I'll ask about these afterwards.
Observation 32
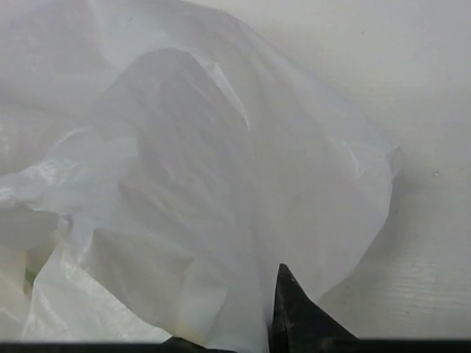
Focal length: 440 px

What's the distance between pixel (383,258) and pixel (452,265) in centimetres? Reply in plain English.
approx 3.9 centimeters
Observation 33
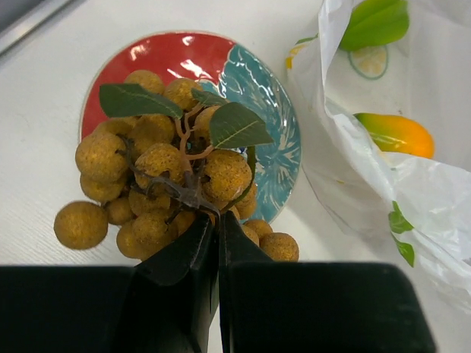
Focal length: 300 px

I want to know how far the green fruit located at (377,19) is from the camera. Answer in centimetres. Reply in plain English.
That's 33.7 centimeters.
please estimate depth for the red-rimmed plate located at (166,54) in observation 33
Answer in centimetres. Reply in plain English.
Approximately 27.8 centimeters.
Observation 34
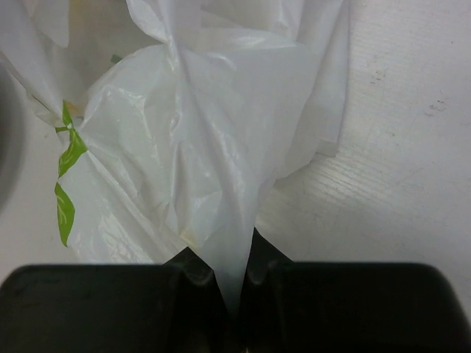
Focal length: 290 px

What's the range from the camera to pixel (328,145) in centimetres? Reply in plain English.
18.3 centimeters or so.
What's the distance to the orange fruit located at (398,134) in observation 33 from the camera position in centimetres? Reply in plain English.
Approximately 31.8 centimeters.
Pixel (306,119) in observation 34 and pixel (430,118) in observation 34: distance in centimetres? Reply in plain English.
It's about 6.9 centimeters.
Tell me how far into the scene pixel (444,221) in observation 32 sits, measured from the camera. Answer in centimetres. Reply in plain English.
The depth is 25.1 centimeters.
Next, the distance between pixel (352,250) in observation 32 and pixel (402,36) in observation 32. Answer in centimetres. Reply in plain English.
About 15.9 centimeters.
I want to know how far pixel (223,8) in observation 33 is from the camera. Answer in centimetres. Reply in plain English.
Depth: 32.6 centimeters.
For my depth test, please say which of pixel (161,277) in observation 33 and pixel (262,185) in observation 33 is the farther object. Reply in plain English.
Probably pixel (262,185) in observation 33.
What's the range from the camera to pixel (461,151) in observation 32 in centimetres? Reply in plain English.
It's about 26.0 centimeters away.
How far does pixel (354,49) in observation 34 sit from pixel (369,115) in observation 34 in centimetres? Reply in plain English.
4.5 centimeters or so.
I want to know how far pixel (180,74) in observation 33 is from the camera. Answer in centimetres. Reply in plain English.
It's 28.5 centimeters away.
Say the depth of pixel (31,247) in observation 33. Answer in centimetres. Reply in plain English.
It's roughly 24.7 centimeters from the lens.
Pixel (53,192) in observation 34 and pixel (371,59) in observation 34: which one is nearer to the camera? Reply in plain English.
Pixel (371,59) in observation 34, I think.
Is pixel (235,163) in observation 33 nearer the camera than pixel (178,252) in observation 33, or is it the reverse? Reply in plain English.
I'd say pixel (178,252) in observation 33.
